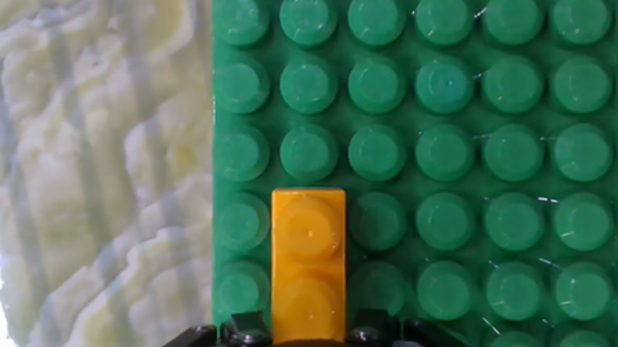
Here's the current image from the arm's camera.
**How far back from the lens is pixel 514,337? Roughly is fine. Spell it out.**
Two hundred sixteen millimetres.

**For this image, is pixel 562,175 less than 400 millimetres away from the camera? True or false?**
True.

**Of the two, pixel 75,323 and pixel 491,24, which is closest to the camera?**
Pixel 491,24.

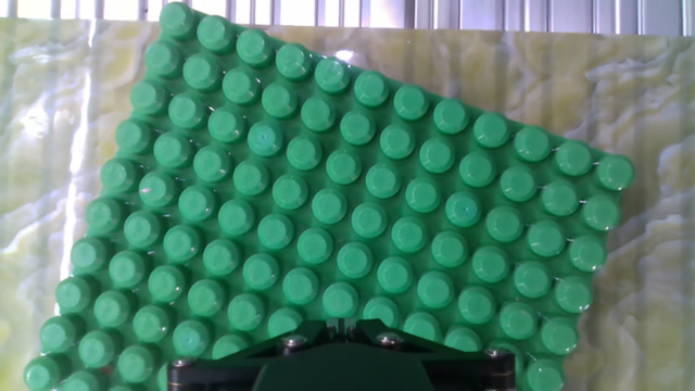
**How far back from the lens is pixel 181,169? Roughly is fine. Spell it out.**
Three hundred eighty millimetres.

**For this image, is pixel 661,366 less than 230 millimetres away from the camera? True or false?**
False.

